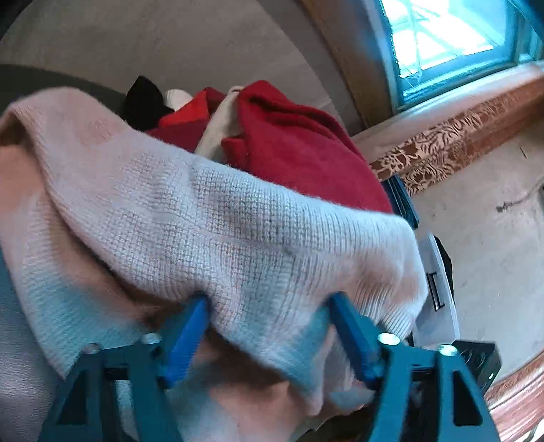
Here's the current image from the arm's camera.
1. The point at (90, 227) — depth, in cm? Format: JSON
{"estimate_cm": 9.3}
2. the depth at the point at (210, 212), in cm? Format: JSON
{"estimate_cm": 11.6}
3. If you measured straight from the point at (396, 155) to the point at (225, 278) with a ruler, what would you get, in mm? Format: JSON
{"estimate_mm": 699}
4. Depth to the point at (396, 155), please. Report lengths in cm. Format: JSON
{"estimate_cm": 61.0}
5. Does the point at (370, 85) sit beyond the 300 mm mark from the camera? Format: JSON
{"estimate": true}
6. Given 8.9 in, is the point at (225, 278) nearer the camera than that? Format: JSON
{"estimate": true}
